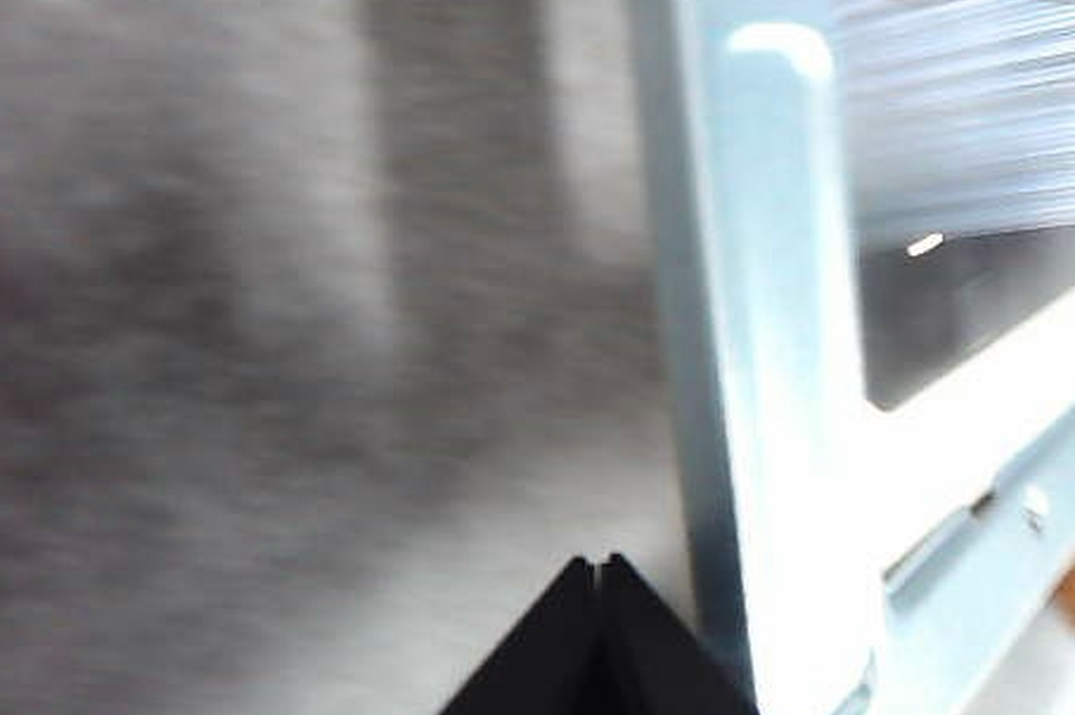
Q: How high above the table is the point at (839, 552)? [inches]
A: 2.0
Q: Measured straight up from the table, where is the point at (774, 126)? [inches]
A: 1.8
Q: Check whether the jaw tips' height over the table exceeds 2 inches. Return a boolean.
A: false
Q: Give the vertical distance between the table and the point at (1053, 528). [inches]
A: 2.1
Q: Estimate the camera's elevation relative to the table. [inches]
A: 4.0
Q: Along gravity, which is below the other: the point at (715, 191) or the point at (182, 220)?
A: point at (182, 220)
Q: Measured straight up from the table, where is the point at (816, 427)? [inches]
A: 1.9
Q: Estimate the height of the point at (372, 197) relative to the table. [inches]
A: 0.0
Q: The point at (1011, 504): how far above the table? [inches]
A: 1.9
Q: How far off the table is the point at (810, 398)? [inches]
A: 1.9
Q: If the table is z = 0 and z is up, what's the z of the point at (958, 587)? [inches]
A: 2.0
